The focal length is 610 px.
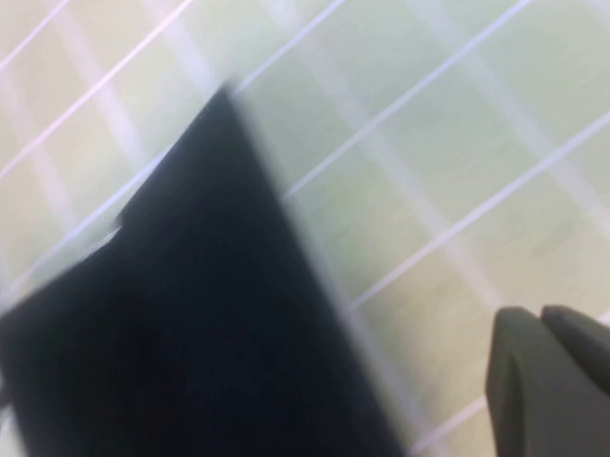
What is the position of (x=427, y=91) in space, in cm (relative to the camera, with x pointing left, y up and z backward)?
(-4.5, 5.0, -22.5)

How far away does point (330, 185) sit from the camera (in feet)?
0.765

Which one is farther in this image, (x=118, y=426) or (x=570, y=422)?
(x=118, y=426)

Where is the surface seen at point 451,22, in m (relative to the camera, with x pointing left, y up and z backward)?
(-0.053, 0.075, -0.226)

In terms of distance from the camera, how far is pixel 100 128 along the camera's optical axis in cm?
28.4

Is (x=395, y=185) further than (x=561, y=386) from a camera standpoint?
Yes

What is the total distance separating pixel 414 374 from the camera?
205 millimetres

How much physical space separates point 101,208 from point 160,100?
0.055 metres

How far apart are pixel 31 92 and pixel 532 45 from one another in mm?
233

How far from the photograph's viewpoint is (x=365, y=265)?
0.219 metres

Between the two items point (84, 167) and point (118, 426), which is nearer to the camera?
point (118, 426)

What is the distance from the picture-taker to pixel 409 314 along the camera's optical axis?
8.25 inches

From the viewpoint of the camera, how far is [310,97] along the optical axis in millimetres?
244

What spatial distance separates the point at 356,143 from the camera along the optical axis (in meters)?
0.233

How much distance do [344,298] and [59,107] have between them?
0.175 m

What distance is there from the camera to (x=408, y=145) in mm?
224

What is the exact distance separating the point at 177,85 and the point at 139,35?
0.115ft

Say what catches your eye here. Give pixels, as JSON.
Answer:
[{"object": "case", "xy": [187, 331]}]
